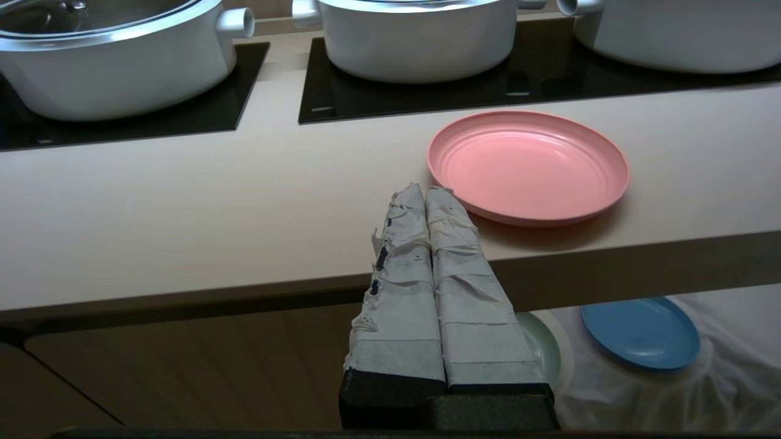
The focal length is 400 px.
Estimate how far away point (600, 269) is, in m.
0.355
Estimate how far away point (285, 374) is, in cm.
42.0
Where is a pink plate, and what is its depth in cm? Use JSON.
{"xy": [532, 169], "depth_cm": 41.6}
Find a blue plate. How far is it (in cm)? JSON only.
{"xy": [644, 330], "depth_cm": 72.5}
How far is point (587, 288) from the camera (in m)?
0.371
